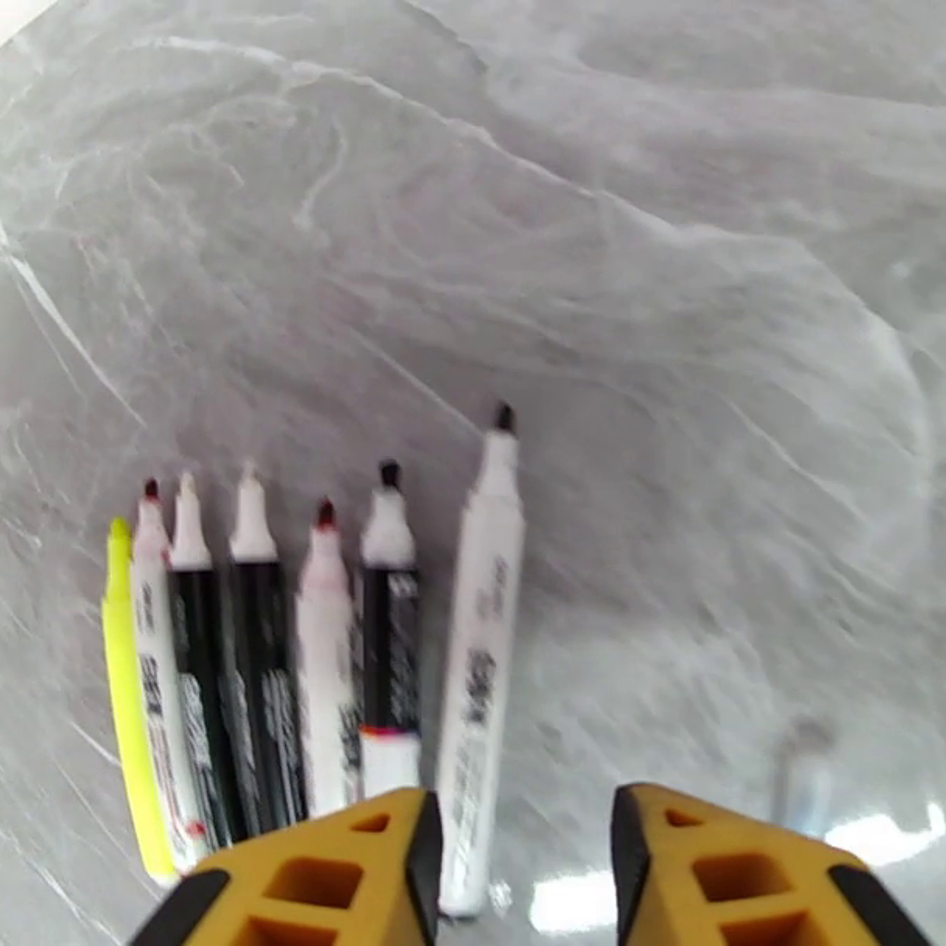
From the viewpoint of the camera, is the white-barrelled pen at (150, 546) to the right or left of the white pen at (492, 534)?
Answer:
left
Should the gripper move right or left so that it ends up farther from the white cap at (189, 556)?
Answer:
right
